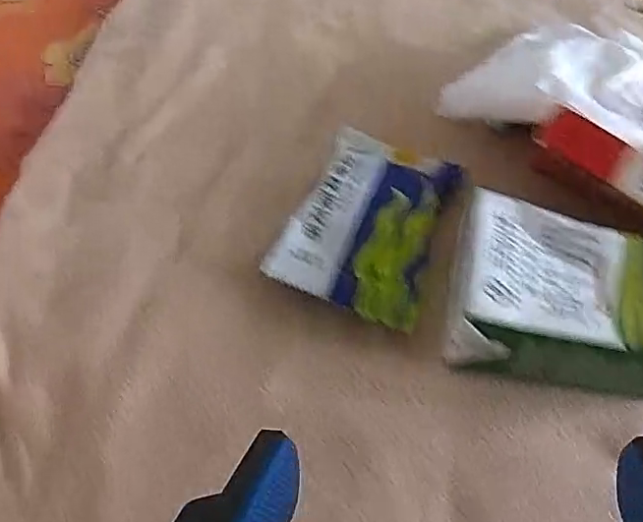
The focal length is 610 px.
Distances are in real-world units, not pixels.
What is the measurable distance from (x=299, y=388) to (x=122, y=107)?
0.634ft

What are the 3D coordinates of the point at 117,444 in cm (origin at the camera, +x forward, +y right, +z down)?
(21.8, -8.1, 6.8)

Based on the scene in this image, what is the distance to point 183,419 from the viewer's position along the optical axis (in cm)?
22.5

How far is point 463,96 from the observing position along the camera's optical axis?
0.314 metres

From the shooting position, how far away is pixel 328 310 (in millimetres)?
256

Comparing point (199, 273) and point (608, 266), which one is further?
point (199, 273)

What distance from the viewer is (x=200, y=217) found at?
28.1 cm

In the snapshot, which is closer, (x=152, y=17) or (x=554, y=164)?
(x=554, y=164)

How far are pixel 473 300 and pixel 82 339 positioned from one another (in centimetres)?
16.0

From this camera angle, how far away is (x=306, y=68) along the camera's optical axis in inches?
13.77

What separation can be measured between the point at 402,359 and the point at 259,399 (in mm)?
61

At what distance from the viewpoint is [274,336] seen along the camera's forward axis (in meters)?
0.248

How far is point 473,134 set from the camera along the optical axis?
328 mm

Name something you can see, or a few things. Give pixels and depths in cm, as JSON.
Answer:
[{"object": "beige blanket", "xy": [354, 456], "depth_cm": 22.2}]

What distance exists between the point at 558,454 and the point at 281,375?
117mm

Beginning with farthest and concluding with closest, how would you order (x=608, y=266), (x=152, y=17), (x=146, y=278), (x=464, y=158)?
(x=152, y=17)
(x=464, y=158)
(x=146, y=278)
(x=608, y=266)

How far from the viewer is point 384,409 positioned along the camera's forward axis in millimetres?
233

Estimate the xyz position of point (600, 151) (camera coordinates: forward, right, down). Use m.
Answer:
(0.240, 0.119, -0.049)
